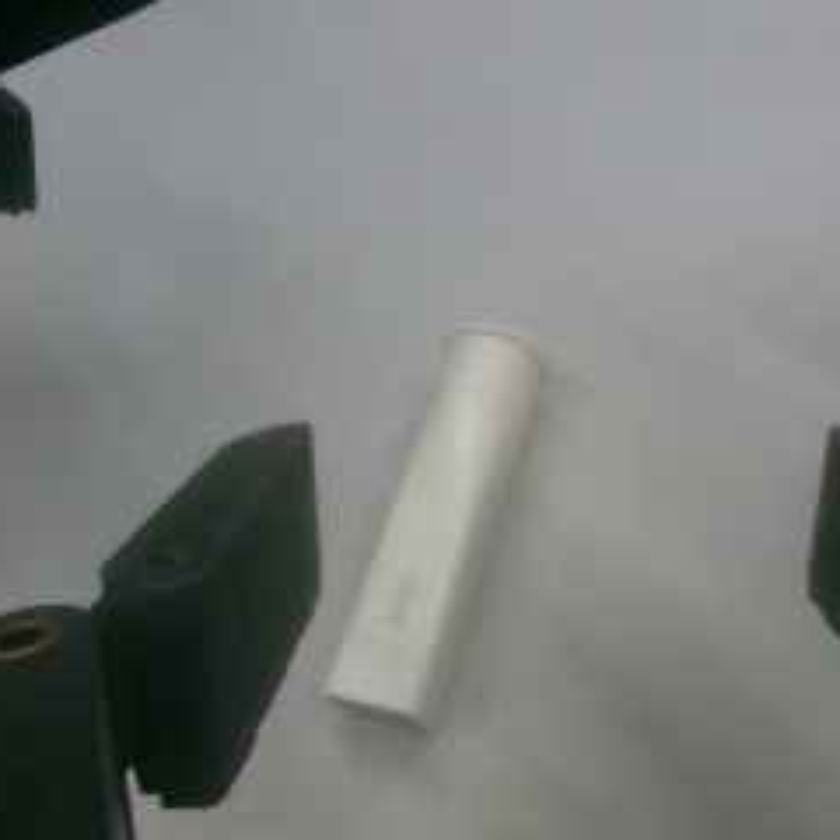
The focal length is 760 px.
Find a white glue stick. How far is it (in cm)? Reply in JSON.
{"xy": [397, 656], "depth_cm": 14.2}
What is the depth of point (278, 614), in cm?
8.3
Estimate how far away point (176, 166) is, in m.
0.28
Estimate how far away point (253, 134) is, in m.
0.28
